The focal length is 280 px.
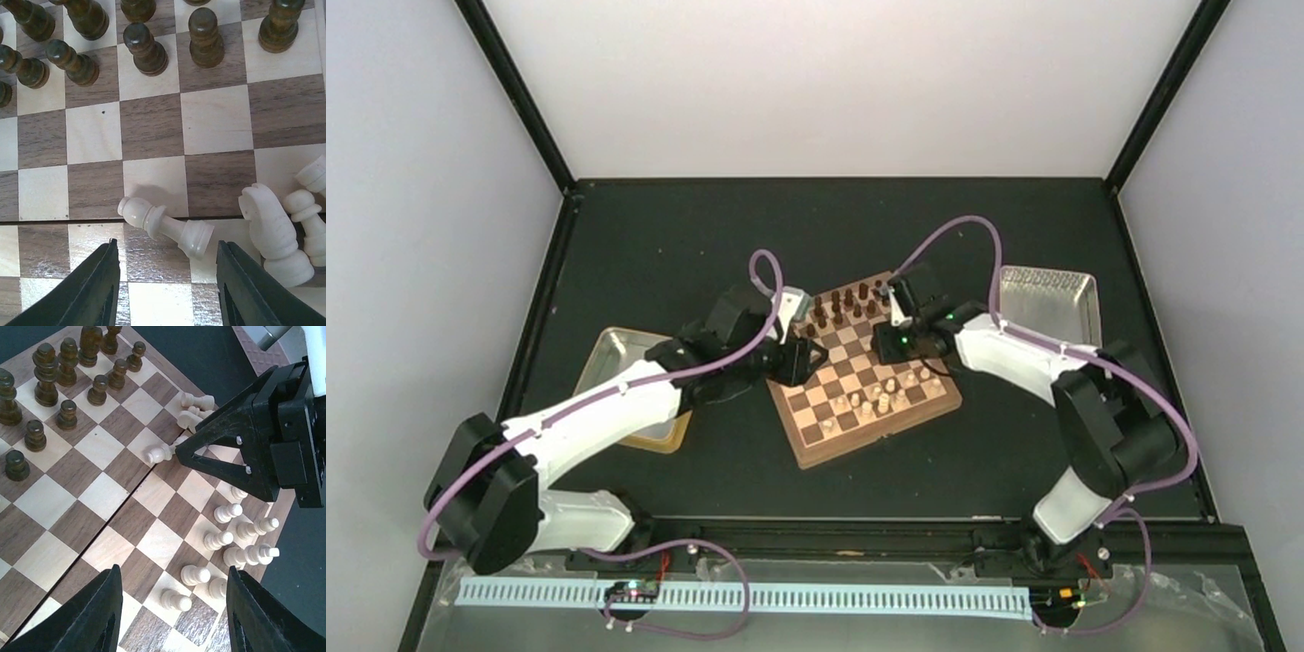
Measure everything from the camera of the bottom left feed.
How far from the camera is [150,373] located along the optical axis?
27.3 cm

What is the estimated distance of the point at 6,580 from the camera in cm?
17.6

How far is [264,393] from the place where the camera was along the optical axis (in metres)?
0.151

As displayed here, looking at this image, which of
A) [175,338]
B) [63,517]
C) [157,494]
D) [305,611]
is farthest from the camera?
[175,338]

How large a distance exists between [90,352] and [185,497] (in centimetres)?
14.8

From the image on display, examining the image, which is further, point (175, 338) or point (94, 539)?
point (175, 338)

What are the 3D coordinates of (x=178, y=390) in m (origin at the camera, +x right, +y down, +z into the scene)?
(0.016, -0.100, 0.280)

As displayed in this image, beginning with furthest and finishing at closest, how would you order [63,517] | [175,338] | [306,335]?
[175,338], [63,517], [306,335]

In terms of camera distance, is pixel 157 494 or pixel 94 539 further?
pixel 157 494

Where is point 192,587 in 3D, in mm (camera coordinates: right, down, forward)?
(24, 80, 223)

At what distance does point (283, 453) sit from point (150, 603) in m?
0.143

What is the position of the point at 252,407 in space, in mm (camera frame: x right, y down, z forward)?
(48, -44, 145)

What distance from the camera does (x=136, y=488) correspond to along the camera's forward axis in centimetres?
23.1

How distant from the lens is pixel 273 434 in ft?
0.485

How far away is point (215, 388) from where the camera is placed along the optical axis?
339mm

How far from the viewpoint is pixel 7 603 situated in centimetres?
17.2

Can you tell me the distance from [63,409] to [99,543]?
0.101 metres

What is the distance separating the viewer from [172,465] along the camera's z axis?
0.250m

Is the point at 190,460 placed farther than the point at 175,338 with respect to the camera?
No

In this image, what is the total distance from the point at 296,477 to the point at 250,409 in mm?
44

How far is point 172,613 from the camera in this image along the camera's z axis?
210 millimetres

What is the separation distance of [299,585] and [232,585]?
25.9 centimetres

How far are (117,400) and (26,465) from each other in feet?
0.328
